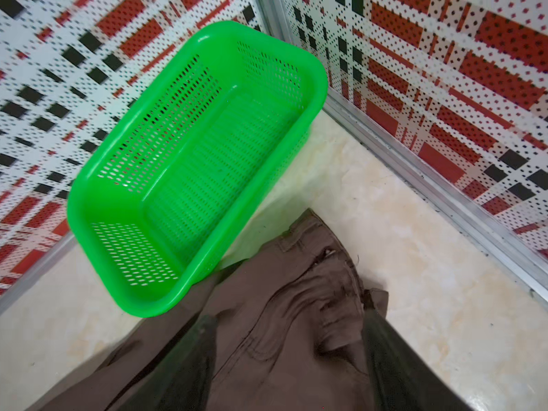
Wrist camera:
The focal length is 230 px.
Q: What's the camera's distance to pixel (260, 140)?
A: approximately 40.3 centimeters
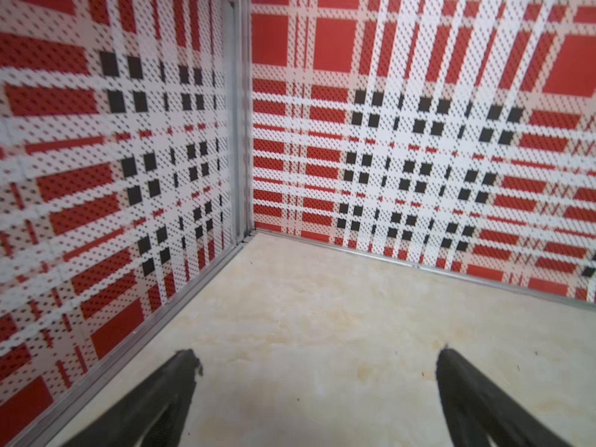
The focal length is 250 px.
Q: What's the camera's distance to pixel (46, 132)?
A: approximately 23.7 centimeters
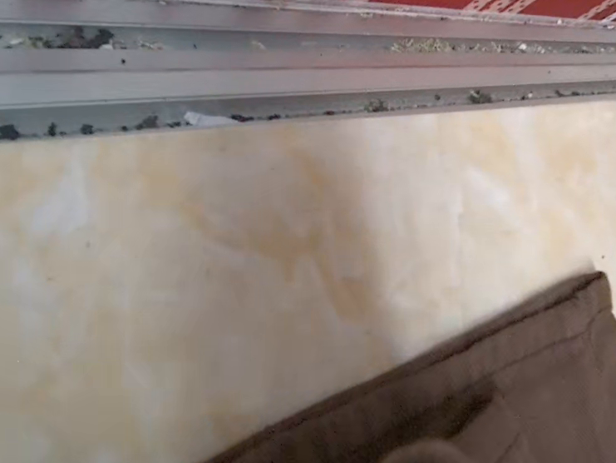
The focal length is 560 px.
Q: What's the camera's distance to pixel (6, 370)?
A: approximately 14.4 centimeters
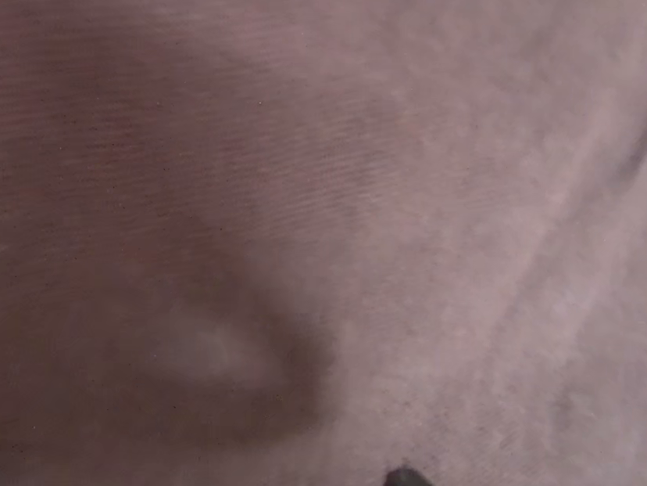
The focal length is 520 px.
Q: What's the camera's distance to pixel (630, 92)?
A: approximately 15.3 centimeters
